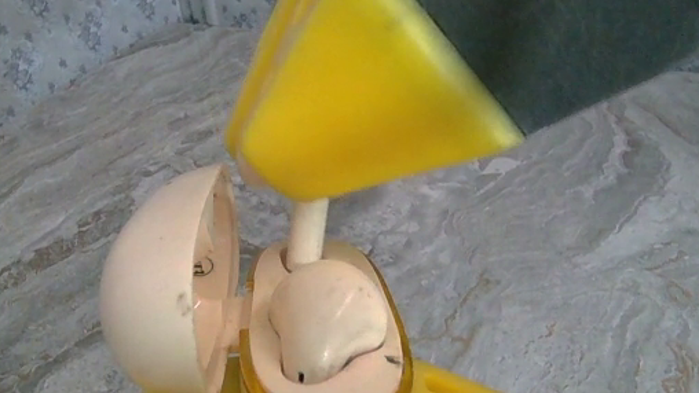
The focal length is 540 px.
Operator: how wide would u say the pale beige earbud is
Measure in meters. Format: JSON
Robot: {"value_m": 0.015}
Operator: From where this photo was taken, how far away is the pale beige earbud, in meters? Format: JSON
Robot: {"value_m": 0.068}
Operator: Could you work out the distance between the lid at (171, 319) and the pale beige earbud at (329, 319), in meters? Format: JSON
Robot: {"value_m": 0.019}
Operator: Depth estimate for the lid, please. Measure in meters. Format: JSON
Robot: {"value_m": 0.064}
